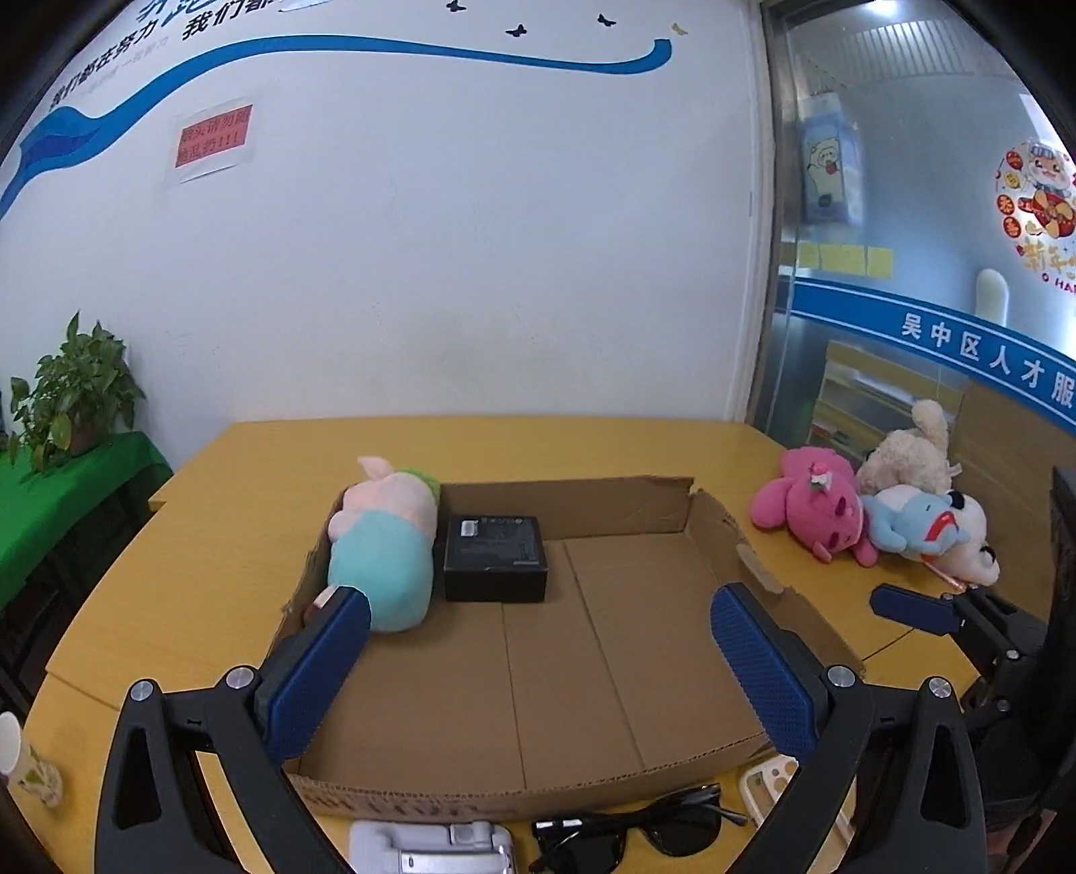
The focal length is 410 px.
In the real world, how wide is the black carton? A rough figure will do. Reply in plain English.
For the black carton, the width is 11 centimeters.

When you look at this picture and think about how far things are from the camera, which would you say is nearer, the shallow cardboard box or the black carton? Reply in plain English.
Weighing the shallow cardboard box against the black carton for camera distance, the nearer is the black carton.

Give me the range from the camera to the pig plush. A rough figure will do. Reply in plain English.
The pig plush sits 34 centimeters from the camera.

